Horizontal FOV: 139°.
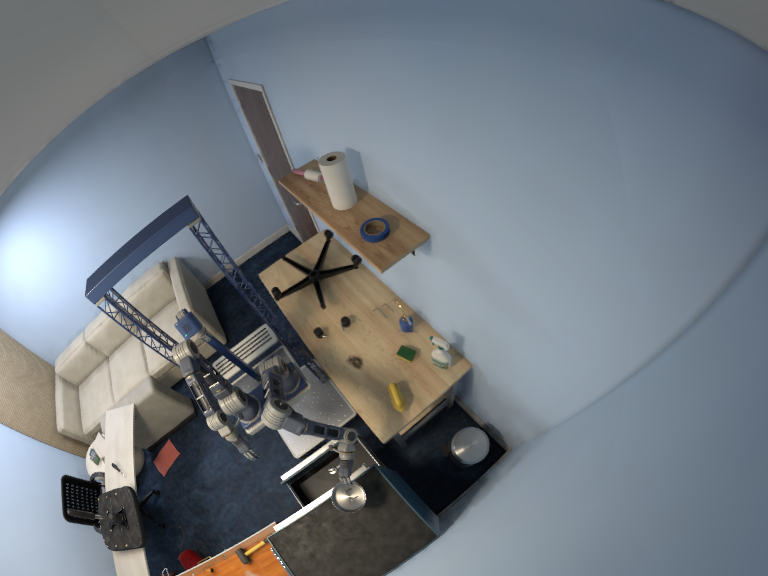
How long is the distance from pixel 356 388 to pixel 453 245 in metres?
0.955

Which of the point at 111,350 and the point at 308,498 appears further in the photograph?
the point at 111,350

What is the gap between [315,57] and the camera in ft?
3.142

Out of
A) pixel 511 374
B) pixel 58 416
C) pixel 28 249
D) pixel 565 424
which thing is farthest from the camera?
pixel 58 416

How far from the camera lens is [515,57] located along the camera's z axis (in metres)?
0.451

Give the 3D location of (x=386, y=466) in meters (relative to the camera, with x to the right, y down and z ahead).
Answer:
(0.019, 1.335, 2.114)

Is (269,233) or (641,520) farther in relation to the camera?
(269,233)

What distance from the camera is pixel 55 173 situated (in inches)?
61.40

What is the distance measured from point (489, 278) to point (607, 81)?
2.418 ft

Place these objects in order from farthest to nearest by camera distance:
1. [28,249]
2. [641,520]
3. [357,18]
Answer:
[28,249] → [357,18] → [641,520]

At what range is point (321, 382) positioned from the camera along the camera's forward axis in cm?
240.6

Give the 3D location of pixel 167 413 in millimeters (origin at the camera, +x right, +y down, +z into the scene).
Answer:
(-1964, 1138, 2251)

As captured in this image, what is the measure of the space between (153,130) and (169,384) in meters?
2.490

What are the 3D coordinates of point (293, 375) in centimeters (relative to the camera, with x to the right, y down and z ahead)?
(-45.4, 43.9, 150.5)

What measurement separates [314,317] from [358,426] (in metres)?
1.019

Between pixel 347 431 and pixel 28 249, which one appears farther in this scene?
pixel 28 249

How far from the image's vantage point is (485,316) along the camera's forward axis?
119.3 centimetres

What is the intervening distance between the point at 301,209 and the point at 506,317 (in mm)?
2139

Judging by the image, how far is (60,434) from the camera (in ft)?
6.032

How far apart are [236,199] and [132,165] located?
122.4 cm

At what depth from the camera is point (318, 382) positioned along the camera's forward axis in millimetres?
2409

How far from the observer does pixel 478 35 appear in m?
0.472

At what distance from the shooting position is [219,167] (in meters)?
2.747
